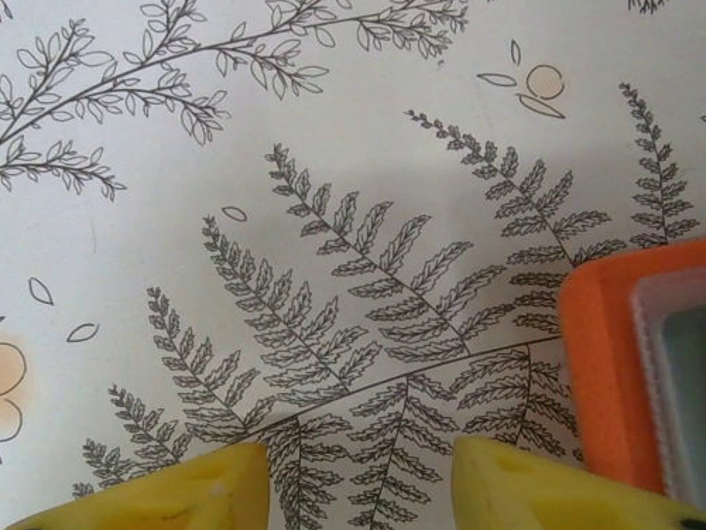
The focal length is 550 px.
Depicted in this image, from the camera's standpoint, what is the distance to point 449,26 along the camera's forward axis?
11.2 cm

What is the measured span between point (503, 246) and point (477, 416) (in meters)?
0.034

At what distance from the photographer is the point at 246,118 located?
112 mm

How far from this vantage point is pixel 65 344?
0.111m

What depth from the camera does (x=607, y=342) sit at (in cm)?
8.8

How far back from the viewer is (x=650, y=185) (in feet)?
0.359

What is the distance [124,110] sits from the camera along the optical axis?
113 mm

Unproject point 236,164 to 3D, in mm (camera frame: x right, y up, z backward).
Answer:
(-24, 20, -112)

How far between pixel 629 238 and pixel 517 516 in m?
0.066

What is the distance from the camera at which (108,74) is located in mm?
114

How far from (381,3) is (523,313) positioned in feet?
0.227

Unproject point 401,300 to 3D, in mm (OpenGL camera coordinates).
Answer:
(10, -7, -109)

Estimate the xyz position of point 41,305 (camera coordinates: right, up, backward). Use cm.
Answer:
(-6.3, -0.8, -11.1)

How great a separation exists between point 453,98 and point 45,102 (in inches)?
3.33

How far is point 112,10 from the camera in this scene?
0.375ft

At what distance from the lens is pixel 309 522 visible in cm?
10.7

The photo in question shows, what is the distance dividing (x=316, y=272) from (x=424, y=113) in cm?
3.9
